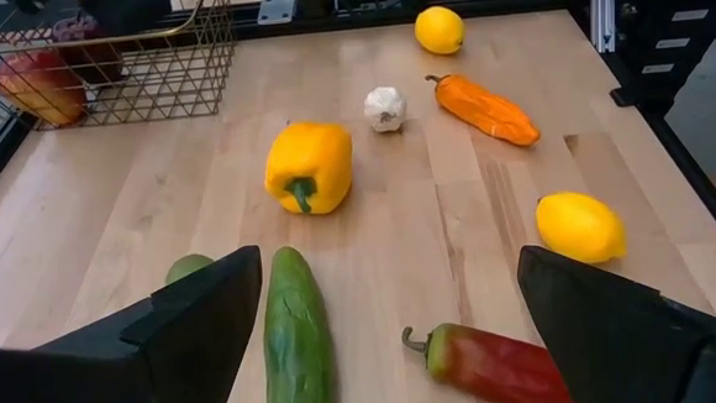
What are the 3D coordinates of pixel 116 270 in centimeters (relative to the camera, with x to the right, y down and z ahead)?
(-22.1, 6.3, 36.1)

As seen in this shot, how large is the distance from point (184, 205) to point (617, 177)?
0.42 meters

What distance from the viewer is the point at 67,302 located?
1.130 ft

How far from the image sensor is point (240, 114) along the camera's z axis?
48.4cm

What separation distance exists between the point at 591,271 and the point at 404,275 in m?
0.25

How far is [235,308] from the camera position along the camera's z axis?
8.8 centimetres

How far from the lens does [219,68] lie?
54.7 cm

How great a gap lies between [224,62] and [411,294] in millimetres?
422

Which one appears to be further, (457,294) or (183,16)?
(183,16)

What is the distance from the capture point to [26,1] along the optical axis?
34.8 centimetres

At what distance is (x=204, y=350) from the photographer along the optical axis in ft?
0.25

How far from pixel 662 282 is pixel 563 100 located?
0.736 ft

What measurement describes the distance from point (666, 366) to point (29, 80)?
589mm

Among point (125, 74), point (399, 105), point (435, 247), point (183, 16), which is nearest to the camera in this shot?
point (435, 247)

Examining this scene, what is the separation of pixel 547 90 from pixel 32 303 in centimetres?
56.3

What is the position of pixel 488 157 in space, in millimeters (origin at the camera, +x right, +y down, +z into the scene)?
(132, -44, 406)

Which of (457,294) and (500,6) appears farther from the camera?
(500,6)

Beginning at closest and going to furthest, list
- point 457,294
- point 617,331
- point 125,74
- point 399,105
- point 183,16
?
1. point 617,331
2. point 457,294
3. point 399,105
4. point 125,74
5. point 183,16

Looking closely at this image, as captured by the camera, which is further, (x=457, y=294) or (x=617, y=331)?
(x=457, y=294)

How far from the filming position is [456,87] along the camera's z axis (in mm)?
436

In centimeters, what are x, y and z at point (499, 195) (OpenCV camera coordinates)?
(13.3, -0.5, 37.6)

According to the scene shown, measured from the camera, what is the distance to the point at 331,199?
35.7 centimetres

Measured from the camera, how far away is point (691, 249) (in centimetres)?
32.6
